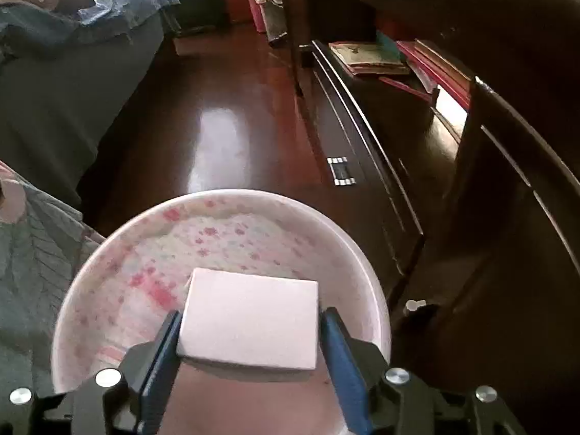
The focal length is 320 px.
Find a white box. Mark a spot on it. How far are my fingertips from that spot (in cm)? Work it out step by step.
Where the fingertips would meet: at (257, 323), depth ≈ 12.9 cm
White box: at (243, 322), depth ≈ 10.5 cm
Ahead = object depth - fingertip depth = 10.5 - 12.9 = -2.4 cm
Right of the fingertips ≈ -0.5 cm
Down from the fingertips ≈ -0.7 cm
Distance = √(ahead² + right² + down²) = √((-2.4)² + (-0.5)² + (-0.7)²) = 2.5 cm
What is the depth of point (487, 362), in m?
0.154
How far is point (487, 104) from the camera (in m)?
0.127
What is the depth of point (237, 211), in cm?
24.5
